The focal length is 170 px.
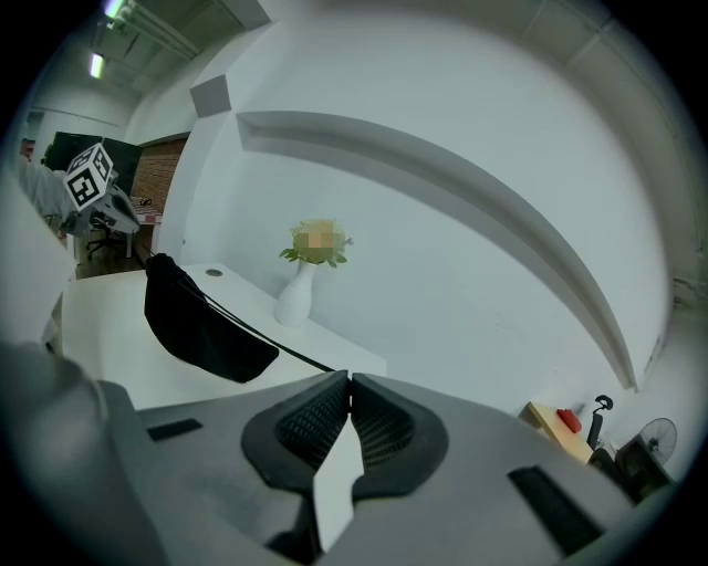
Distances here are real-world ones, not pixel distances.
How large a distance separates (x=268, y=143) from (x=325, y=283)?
805 mm

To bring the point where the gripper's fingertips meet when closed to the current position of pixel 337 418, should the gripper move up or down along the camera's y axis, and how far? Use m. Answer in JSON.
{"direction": "down", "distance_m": 0.030}

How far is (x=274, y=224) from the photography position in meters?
0.723

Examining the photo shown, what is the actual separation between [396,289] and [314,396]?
62.5cm

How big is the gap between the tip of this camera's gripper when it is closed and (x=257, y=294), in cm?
55.5

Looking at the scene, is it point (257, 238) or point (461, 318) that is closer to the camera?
point (461, 318)

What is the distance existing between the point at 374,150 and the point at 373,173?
0.105 meters

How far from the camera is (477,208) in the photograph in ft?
1.777

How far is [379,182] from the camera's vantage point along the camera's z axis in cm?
60.3

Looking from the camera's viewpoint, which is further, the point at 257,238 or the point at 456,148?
the point at 257,238

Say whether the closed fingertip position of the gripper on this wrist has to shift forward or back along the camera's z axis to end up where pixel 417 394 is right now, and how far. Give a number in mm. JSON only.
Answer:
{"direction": "back", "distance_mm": 32}

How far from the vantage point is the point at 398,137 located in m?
0.455

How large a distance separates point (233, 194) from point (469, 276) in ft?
4.056

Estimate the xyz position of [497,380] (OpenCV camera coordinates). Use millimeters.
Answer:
(744, 485, 637)

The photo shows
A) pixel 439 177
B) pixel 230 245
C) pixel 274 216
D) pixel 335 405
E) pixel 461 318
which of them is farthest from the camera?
pixel 230 245

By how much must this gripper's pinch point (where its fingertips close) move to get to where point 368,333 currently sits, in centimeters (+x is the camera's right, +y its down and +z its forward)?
(7.6, 15.1, 61.7)

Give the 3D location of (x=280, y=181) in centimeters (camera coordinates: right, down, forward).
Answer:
(-34.5, -50.1, 68.0)

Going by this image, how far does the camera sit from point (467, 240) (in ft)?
1.885

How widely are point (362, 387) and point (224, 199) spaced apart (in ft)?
3.744

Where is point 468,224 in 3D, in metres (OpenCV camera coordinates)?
(0.455, -0.246, 0.562)

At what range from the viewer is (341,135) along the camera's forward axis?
56.6 cm

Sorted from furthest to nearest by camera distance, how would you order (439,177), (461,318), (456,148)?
(461,318) > (439,177) > (456,148)

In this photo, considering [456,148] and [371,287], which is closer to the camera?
[456,148]

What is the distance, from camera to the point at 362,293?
0.697 metres

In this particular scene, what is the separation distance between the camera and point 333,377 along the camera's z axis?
0.313ft

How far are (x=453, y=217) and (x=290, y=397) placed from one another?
0.732 meters

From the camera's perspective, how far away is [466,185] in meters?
0.526
